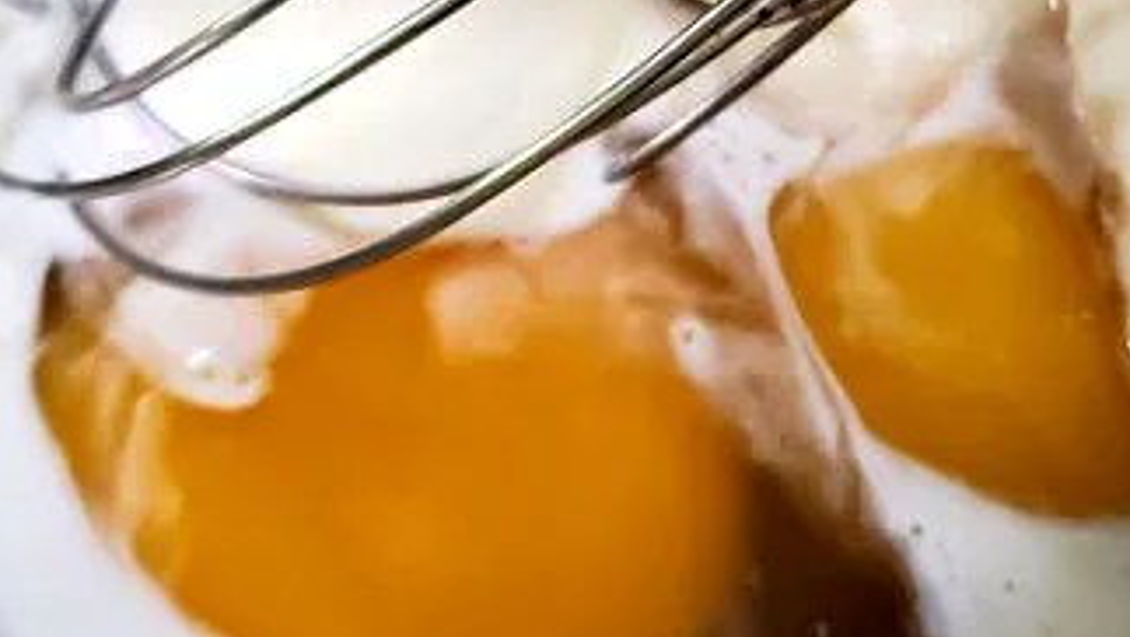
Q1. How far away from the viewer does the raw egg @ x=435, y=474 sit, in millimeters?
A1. I'd say 239mm.

